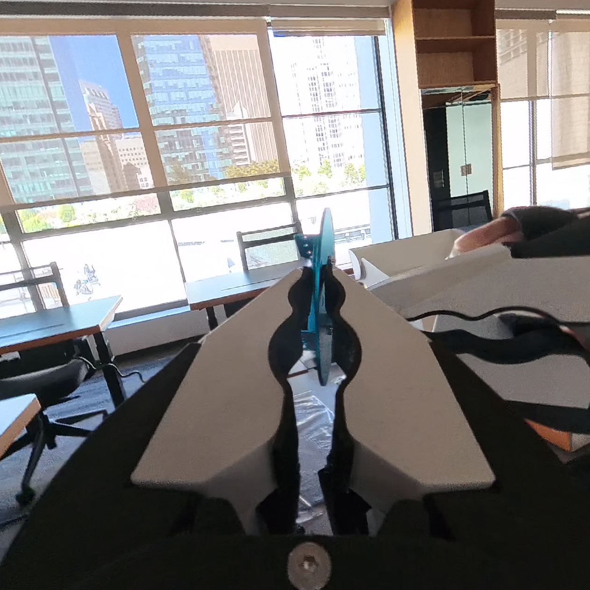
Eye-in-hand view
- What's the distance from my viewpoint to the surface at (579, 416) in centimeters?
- Depth: 14 cm.
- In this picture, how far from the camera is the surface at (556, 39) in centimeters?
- Around 428 cm.
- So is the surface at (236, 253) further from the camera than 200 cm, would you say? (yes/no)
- Yes
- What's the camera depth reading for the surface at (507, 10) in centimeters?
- Roughly 397 cm from the viewpoint.
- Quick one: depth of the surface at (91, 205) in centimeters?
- Depth: 350 cm.
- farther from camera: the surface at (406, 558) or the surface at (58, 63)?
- Looks like the surface at (58, 63).
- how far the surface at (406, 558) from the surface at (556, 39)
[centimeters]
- roughly 604 cm
